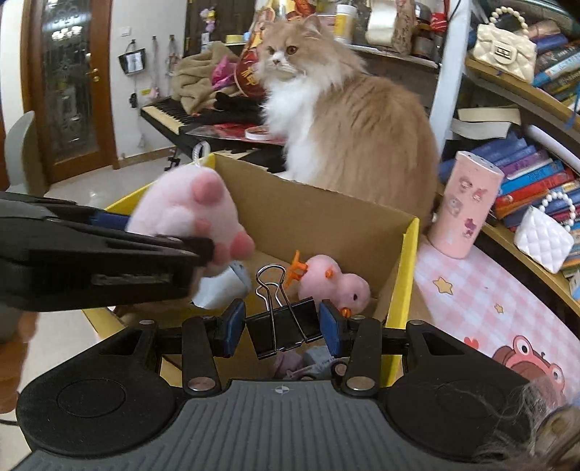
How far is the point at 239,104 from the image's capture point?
2.202ft

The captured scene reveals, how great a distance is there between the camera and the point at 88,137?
1979 mm

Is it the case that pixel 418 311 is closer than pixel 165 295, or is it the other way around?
pixel 165 295

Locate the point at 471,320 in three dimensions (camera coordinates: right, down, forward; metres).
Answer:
(0.254, 0.107, 0.284)

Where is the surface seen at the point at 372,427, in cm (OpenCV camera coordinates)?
(1.8, 3.7, 4.2)

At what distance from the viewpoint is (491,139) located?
40.5cm

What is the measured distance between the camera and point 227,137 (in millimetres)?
569

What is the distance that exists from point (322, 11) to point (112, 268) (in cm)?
96.5

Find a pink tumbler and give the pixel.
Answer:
(464,207)

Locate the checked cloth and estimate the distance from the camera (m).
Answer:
[489, 301], 0.313 m

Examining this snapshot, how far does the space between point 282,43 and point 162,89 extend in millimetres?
2236

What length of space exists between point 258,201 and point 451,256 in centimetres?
32.7

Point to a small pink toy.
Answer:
(334, 283)

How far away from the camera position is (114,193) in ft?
6.002

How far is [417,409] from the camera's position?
0.143 ft

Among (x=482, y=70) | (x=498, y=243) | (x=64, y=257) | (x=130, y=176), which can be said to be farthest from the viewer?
(x=130, y=176)

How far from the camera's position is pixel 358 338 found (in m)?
0.080

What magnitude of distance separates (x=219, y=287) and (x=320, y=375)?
4.12 inches

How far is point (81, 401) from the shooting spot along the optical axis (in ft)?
0.132

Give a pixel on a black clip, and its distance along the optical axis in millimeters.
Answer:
(283, 326), 131 millimeters
